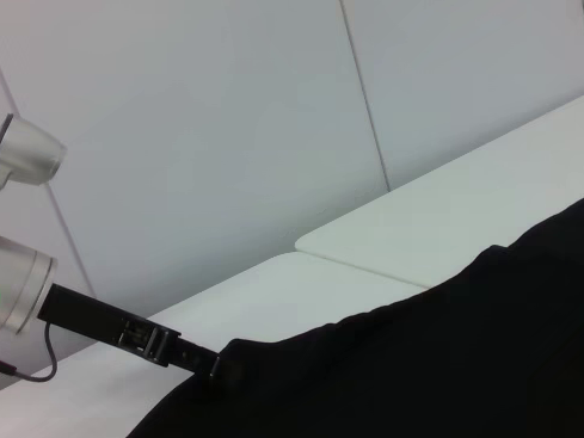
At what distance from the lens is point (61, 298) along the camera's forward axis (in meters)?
0.491

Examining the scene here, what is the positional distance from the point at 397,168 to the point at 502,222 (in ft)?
0.834

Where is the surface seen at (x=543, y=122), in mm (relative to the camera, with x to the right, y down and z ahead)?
(349, -134, 1000)

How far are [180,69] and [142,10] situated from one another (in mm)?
72

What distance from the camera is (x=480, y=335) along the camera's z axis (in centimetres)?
51.7

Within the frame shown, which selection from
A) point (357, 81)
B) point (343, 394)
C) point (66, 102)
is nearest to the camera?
point (343, 394)

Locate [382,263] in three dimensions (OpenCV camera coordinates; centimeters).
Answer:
(8.9, 4.3, 70.7)

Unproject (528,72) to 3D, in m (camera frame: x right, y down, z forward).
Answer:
(0.333, -0.207, 1.018)

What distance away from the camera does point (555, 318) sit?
512 mm

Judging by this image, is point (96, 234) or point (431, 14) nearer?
point (96, 234)

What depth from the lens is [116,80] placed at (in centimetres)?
76.4

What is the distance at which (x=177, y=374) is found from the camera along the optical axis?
61.4 centimetres

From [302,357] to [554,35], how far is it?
699mm

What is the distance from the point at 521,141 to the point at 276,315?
467 mm

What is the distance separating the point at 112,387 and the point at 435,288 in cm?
28.8

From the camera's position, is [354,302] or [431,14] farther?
[431,14]

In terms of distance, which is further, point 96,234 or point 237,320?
point 96,234

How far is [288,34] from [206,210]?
22.7 centimetres

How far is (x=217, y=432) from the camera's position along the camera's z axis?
49.1 centimetres

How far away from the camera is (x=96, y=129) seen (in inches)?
30.13

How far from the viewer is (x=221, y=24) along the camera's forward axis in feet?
2.628

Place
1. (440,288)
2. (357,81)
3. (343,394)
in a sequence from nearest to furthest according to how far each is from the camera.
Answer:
(343,394)
(440,288)
(357,81)

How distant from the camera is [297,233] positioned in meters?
0.894
